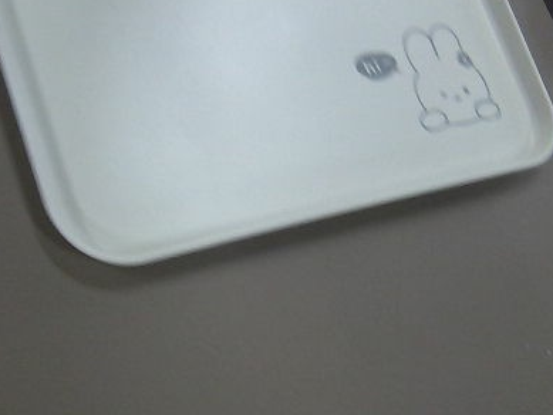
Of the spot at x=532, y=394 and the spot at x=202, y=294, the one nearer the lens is the spot at x=202, y=294.
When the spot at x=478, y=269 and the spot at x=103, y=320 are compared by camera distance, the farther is the spot at x=478, y=269.
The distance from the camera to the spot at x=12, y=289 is 27.8 cm.
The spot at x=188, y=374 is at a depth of 29.3 cm.
